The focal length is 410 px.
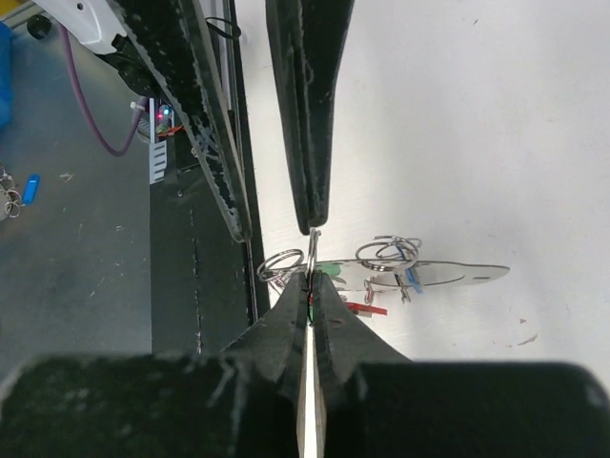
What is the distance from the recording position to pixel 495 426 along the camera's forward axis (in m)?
0.03

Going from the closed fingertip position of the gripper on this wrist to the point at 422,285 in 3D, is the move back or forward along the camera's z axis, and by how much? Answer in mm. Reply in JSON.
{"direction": "forward", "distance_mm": 233}

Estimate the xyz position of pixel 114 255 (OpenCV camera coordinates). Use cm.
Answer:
(-24.5, 3.4, 53.4)

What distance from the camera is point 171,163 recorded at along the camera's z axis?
0.53 metres

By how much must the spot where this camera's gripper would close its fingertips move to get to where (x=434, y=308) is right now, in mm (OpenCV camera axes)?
(116, 54, 224)

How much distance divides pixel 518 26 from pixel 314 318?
432mm

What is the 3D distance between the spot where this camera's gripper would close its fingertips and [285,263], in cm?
29.3

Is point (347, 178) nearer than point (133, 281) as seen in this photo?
Yes

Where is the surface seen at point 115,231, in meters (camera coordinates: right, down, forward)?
(-0.248, 0.003, 0.543)

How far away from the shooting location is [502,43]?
0.41 m

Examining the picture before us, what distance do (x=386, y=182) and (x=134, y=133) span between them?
1.193ft

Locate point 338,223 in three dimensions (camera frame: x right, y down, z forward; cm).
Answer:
(3.5, -0.5, 42.9)

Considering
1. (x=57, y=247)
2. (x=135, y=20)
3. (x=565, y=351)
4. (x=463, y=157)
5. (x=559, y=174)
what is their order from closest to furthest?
(x=135, y=20), (x=565, y=351), (x=559, y=174), (x=463, y=157), (x=57, y=247)

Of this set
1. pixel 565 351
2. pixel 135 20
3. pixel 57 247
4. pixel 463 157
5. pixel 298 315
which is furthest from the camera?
pixel 57 247

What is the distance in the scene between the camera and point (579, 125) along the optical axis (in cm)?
36.4

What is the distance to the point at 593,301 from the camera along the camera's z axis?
0.33 meters

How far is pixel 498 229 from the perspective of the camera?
369 mm

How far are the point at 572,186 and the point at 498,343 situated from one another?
152 millimetres

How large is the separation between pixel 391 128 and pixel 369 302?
0.18 metres

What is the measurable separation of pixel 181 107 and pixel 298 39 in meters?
0.03

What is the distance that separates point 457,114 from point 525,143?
0.234ft

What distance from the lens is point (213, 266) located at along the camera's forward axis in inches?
18.61

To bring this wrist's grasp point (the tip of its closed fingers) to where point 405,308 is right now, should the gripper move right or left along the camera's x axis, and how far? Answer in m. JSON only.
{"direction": "right", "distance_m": 0.092}

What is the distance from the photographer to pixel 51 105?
2.162ft

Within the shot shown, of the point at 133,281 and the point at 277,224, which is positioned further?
the point at 133,281

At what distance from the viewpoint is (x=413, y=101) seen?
429 mm

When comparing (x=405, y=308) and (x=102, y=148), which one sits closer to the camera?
(x=405, y=308)
